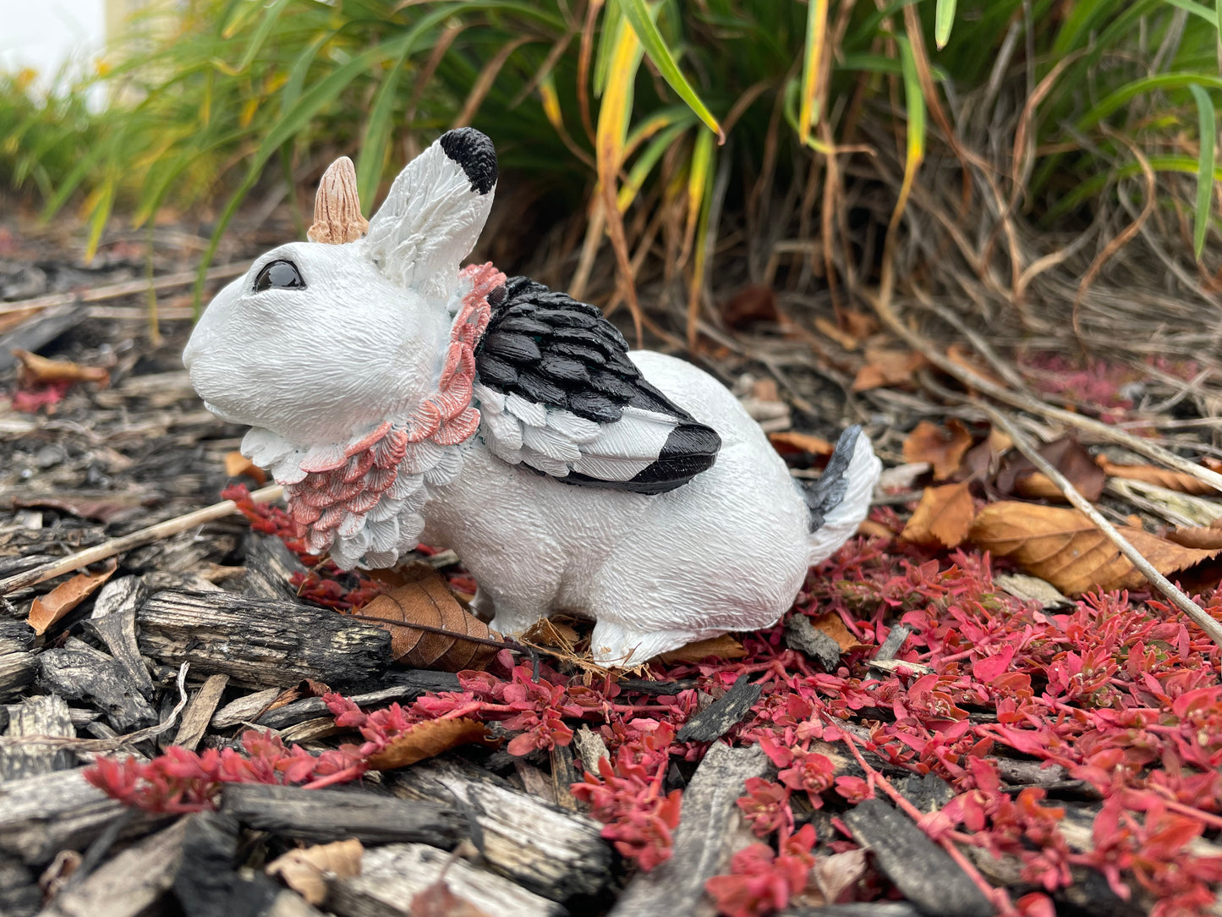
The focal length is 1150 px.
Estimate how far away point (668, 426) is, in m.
0.194
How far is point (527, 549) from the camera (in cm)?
20.1
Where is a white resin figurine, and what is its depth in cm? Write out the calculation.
Pixel: (506, 427)
Edges: (232, 285), (799, 584)
Apparent size = sqrt((799 - 232)^2 + (584 - 285)^2) = 641 px
True size ≈ 10.9 cm
Depth = focal length * true size / apparent size = 1150 * 10.9 / 641 = 19.6 cm
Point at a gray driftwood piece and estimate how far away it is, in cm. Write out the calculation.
Pixel: (260, 639)
Edges: (136, 621), (387, 656)
Apparent size = sqrt((387 - 136)^2 + (656 - 621)^2) = 253 px
True size ≈ 4.5 cm
Depth = focal length * true size / apparent size = 1150 * 4.5 / 253 = 20.5 cm
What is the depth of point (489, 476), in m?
0.196
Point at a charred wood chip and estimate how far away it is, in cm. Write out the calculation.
Pixel: (342, 815)
Edges: (222, 804), (464, 828)
Apparent size = sqrt((464 - 222)^2 + (828 - 804)^2) = 243 px
True size ≈ 3.4 cm
Depth = focal length * true size / apparent size = 1150 * 3.4 / 243 = 16.1 cm
